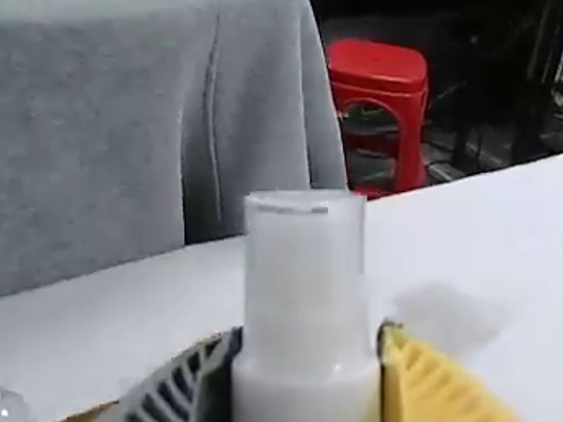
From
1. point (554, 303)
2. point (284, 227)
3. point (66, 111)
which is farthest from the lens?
point (554, 303)

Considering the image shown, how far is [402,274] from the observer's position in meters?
0.555

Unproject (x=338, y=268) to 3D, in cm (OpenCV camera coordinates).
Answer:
(0.8, 0.8, 10.9)

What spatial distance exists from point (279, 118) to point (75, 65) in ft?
0.514

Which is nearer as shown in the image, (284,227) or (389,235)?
(284,227)

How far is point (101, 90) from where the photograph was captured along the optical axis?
0.456 metres

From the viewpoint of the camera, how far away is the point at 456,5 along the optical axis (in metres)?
2.296

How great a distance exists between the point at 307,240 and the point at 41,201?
39.3 cm

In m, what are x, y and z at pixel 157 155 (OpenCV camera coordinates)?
(-0.082, -0.037, 0.497)

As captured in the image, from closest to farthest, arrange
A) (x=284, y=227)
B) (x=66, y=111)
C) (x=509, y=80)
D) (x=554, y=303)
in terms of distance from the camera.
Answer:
(x=284, y=227) < (x=66, y=111) < (x=554, y=303) < (x=509, y=80)

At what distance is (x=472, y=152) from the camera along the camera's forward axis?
86.96 inches

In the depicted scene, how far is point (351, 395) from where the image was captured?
4.29 inches

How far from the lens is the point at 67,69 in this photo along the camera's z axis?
44.0 cm

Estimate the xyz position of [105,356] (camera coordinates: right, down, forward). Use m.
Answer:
(-0.107, 0.089, 0.461)

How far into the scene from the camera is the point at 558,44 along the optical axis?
6.295 feet

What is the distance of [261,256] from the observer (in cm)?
11.1

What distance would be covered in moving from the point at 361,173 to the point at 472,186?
1.311 metres

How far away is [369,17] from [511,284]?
70.93 inches

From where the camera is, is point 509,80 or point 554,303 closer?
point 554,303

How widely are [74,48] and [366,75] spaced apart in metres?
1.341

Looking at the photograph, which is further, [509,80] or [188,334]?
[509,80]

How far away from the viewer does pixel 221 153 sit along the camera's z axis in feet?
1.786

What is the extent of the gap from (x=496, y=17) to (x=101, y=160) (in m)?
1.914
